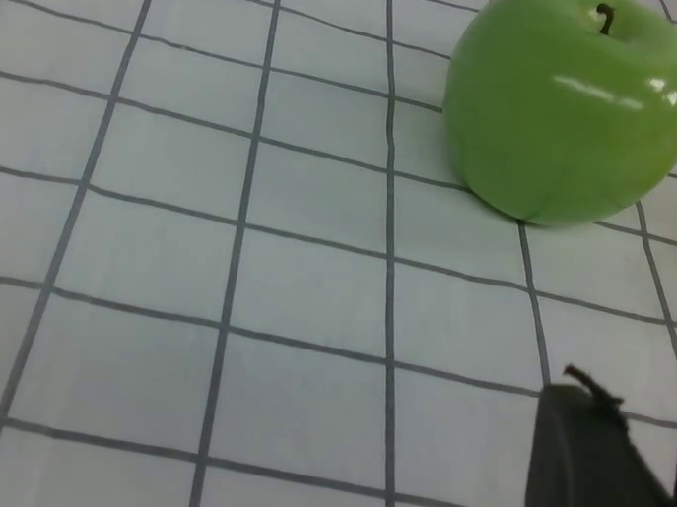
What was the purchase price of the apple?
The price of the apple cannot be determined from the photo.
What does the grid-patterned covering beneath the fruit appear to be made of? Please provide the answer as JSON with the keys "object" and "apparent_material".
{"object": "grid-patterned covering", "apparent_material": "fabric or a similar flexible sheet"}
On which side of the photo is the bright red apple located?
The apple is green rather than red, and it is located on the right side of the photo, near the top.
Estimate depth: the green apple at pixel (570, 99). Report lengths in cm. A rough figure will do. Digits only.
27
